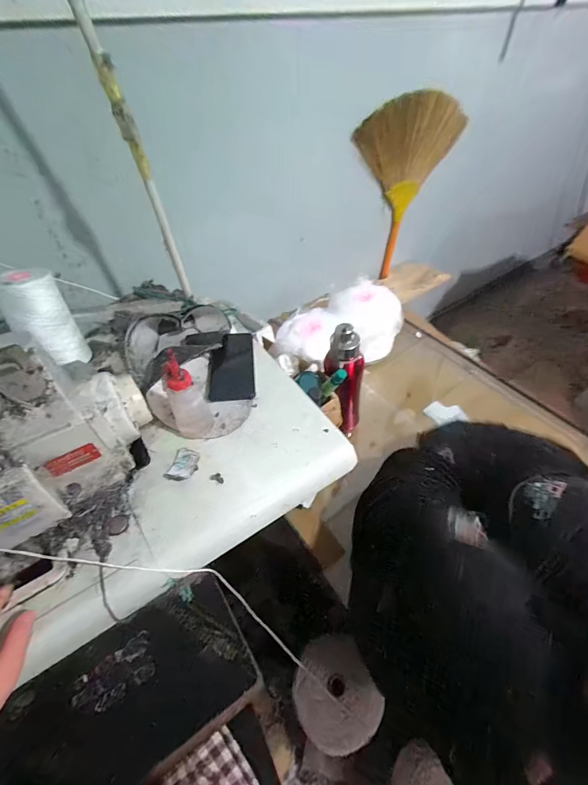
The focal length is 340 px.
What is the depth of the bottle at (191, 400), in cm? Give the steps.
Opposite edges: (171, 350), (199, 438)
Real size parallel to the image plane ≈ 13.1 cm
Apparent size = √((199 − 171)² + (438 − 350)²) = 92 px
Depth = focal length × real size ÷ apparent size = 340 × 13.1 ÷ 92 = 48.4 cm
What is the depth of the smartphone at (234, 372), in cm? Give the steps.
Opposite edges: (231, 333), (231, 401)
Real size parallel to the image plane ≈ 12.3 cm
Apparent size = 401 − 333 = 68 px
Depth = focal length × real size ÷ apparent size = 340 × 12.3 ÷ 68 = 61.5 cm
